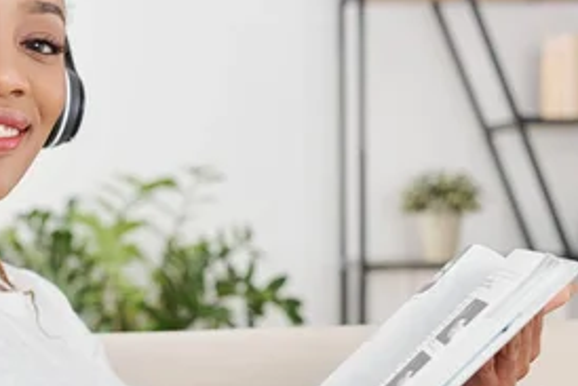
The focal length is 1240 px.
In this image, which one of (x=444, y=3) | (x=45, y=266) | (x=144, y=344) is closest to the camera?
(x=144, y=344)

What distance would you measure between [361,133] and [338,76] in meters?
0.19

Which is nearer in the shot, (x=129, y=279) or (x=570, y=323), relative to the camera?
(x=570, y=323)

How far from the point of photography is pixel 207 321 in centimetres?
307

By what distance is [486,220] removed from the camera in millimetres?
3591

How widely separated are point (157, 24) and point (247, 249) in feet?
2.20

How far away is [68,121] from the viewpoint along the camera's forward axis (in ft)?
3.95

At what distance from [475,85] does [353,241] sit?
56cm

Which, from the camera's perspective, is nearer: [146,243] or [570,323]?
[570,323]

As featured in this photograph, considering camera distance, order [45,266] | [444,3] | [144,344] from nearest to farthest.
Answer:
[144,344] → [45,266] → [444,3]

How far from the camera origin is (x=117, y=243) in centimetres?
311

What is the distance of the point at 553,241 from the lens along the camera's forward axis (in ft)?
11.9

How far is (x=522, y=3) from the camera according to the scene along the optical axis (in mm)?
3579

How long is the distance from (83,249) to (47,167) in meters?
0.42

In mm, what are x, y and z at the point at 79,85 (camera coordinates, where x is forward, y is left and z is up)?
(1218, 206, 106)

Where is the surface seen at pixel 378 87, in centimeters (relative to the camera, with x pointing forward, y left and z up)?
(354, -25, 29)

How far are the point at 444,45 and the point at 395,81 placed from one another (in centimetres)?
17

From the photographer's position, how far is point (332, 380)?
1.13m

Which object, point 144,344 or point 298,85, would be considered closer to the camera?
point 144,344

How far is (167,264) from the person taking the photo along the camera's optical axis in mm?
3165

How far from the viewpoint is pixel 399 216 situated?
140 inches

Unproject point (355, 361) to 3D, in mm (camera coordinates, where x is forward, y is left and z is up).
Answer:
(1124, -60, -153)

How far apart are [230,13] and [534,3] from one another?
0.85 metres
